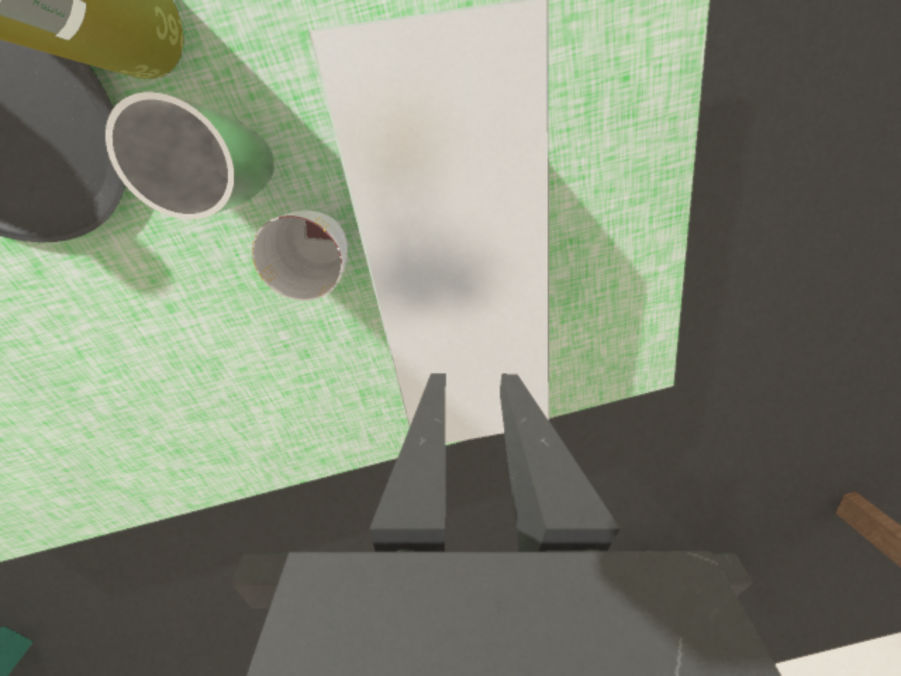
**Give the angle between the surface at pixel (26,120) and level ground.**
About 0 deg.

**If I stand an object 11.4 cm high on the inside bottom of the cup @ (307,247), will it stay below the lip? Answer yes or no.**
No.

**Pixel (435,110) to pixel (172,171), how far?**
About 16.3 cm.

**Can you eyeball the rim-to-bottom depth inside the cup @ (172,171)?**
About 7.4 cm.

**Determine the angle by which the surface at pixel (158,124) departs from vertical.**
About 2 deg.

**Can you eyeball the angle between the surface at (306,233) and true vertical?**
About 90 deg.

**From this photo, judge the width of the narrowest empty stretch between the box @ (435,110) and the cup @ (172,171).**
About 5.6 cm.

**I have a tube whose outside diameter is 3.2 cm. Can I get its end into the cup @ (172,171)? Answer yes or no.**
Yes.

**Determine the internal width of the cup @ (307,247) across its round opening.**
About 4.8 cm.

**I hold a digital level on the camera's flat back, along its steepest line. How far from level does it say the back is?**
About 29 deg.

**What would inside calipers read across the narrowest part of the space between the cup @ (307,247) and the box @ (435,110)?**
About 2.4 cm.

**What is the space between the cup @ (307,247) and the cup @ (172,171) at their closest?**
About 1.5 cm.

